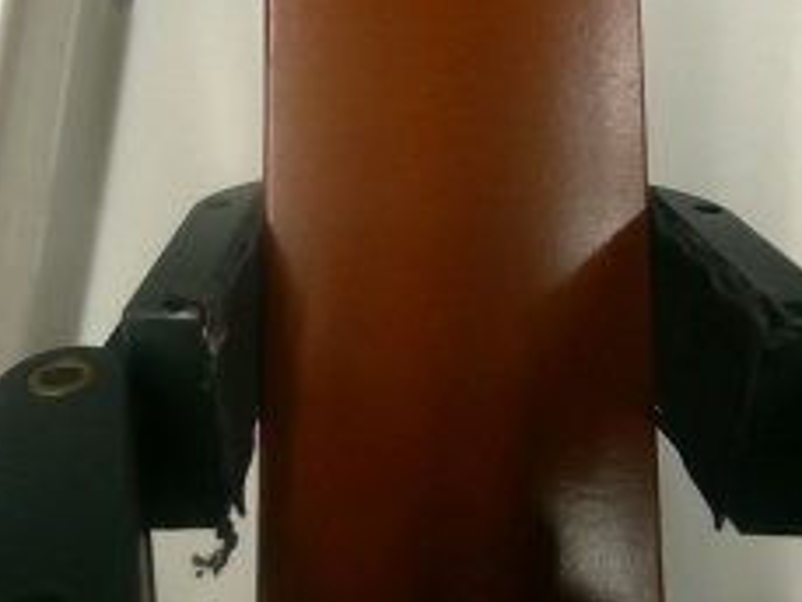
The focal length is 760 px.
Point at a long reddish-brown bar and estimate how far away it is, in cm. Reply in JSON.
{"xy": [457, 498], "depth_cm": 7.8}
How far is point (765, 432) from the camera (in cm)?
6.8
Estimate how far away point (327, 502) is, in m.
0.08
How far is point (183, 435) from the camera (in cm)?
6.8
